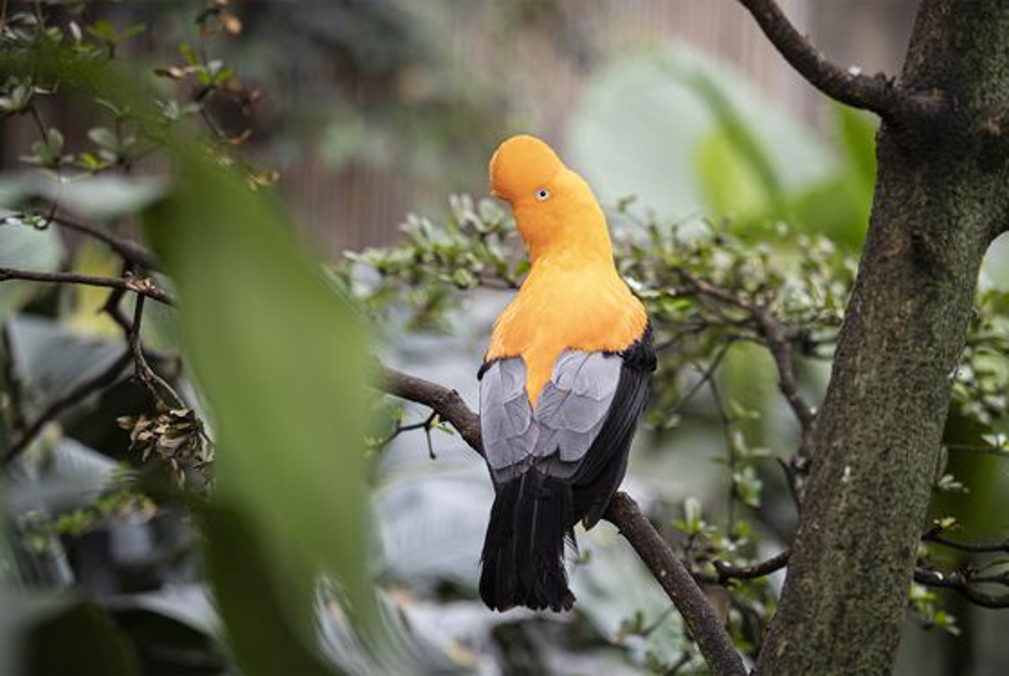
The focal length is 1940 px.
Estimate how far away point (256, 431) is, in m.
0.68
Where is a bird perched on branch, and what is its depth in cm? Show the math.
Pixel: (555, 381)
Opposite edges: (541, 608), (555, 154)
Size in the image = √((555 - 541)² + (608 - 154)²) = 454 px
Real size ≈ 28.5 cm
Distance = focal length × real size / size in the image = 1940 × 28.5 / 454 = 121.8 cm
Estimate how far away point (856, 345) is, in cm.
109.1
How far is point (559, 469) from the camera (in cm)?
117.3
